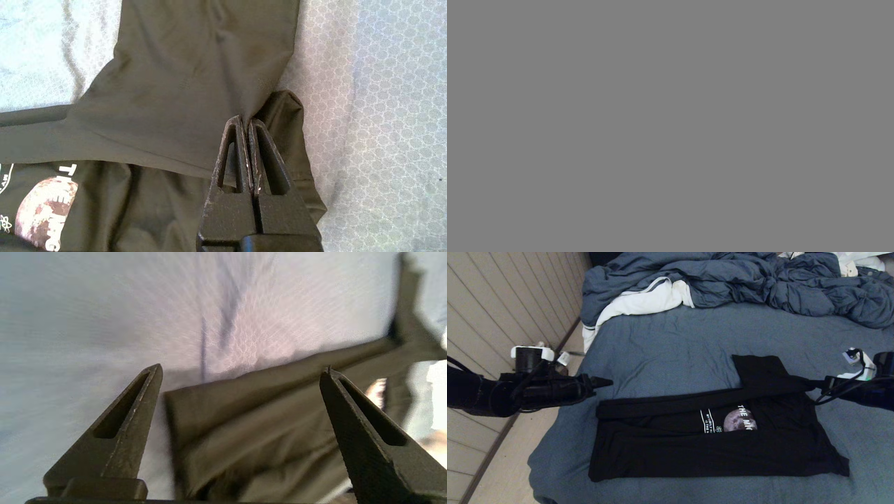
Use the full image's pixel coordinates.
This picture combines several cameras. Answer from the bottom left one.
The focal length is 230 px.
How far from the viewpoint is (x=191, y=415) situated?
0.575 feet

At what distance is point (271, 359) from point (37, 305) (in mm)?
189

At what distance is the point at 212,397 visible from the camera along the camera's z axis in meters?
0.186

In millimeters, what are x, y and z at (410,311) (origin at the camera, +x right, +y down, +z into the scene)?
(384, -144, 464)

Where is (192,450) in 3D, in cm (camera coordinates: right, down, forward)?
(-2.3, 5.2, 17.6)

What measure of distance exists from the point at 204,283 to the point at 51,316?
0.336 ft

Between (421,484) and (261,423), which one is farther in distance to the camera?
(261,423)

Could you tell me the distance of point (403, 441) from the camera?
0.255 ft

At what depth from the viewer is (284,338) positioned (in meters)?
0.246

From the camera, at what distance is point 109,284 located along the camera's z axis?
0.134m

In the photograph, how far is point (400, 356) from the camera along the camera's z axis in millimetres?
418

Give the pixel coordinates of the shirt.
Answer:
(252, 420)

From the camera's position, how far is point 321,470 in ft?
0.964

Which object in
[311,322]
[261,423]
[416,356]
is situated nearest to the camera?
[261,423]

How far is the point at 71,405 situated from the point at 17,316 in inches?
2.07

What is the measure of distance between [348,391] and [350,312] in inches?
11.35

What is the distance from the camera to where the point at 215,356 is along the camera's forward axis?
0.626 feet

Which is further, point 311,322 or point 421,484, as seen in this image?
point 311,322
